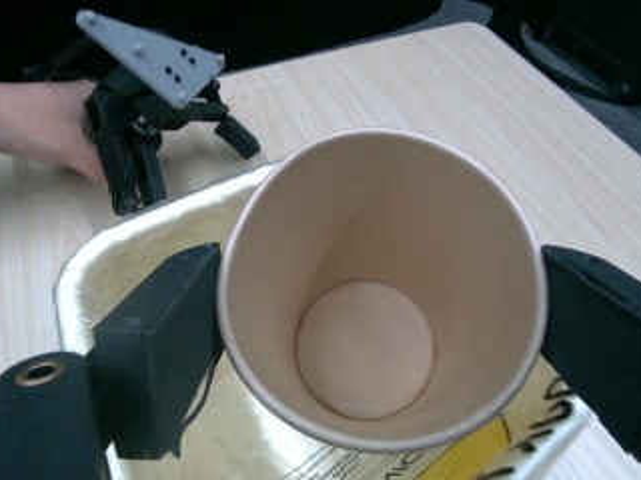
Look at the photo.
Question: Pixel column 309, row 107 is how far from pixel column 627, row 223? In cm, please. Just the number.
Answer: 33.0

Question: What's the camera's distance to pixel column 627, row 223? In cm, please. Just the number.
Answer: 38.5

Question: Which of the two, pixel column 603, row 183 or pixel column 301, row 61, is further from the camera?
Answer: pixel column 301, row 61

Question: Give me the range from the camera to pixel column 191, row 271. In cm, please. Just the number.
Answer: 8.3

Question: Estimate, in the real 3D scene, the distance from pixel column 603, row 183 to pixel column 361, row 339. In cm, please. Just the number.
Answer: 37.6

Question: Estimate the distance from the camera to pixel column 309, row 107. In cm, please. Just the number.
Answer: 46.5

Question: need distance pixel column 301, row 61 to pixel column 191, row 271
In cm, please. Just the number.
Answer: 47.9

Question: Is pixel column 31, row 345 or pixel column 361, row 339 the nearer one?
Answer: pixel column 361, row 339

